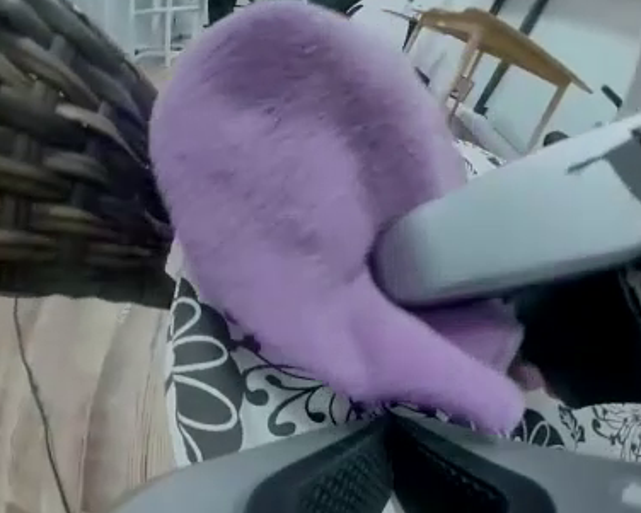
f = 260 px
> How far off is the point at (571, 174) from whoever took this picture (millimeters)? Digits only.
49
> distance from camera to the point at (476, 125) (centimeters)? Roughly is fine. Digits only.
196
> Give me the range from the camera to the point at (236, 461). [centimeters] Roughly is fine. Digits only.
5
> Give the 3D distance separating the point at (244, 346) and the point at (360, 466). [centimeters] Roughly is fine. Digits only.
6
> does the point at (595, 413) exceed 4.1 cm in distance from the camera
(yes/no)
yes
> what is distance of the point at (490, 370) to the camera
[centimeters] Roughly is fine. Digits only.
7
